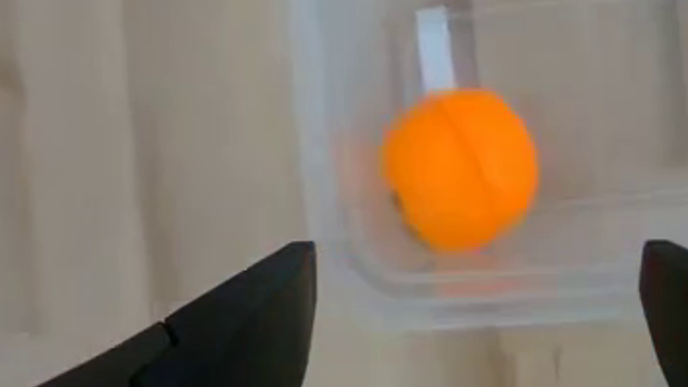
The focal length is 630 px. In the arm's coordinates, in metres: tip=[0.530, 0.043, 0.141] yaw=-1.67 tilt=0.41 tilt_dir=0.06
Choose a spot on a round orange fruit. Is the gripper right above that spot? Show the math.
Round orange fruit: pixel (457, 170)
Where the gripper would land: (485, 230)
Gap right in the picture ≈ -0.009 m
Gap up in the picture ≈ 0.018 m
Picture right, in the arm's axes = (cos(yaw), sin(yaw)) = (cos(-1.67), sin(-1.67)) = (-0.099, -0.995)
Picture up, in the arm's axes = (-sin(yaw), cos(yaw)) = (0.995, -0.099)
Move = gap right * picture right + gap up * picture up = -0.009 * (-0.099, -0.995) + 0.018 * (0.995, -0.099) = (0.019, 0.007) m
Target = tip + move = (0.530, 0.043) + (0.019, 0.007) = (0.549, 0.050) m
Distance to move = sqrt(0.019^2 + 0.007^2) = 0.02025 m
Lined up (within 0.02 m)? 0.02025 >= 0.02, so no
